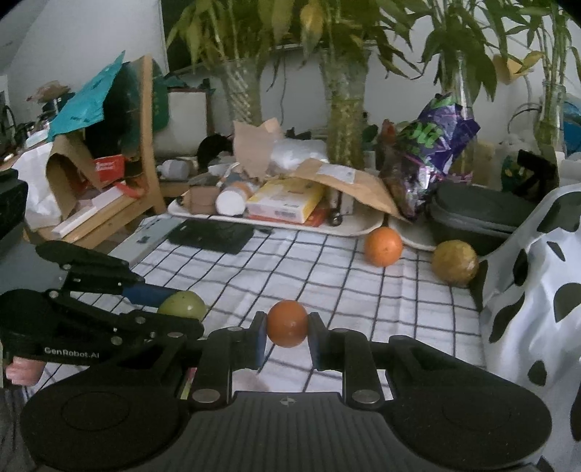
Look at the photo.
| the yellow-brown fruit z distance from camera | 28.5 centimetres |
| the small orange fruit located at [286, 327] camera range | 13.0 centimetres |
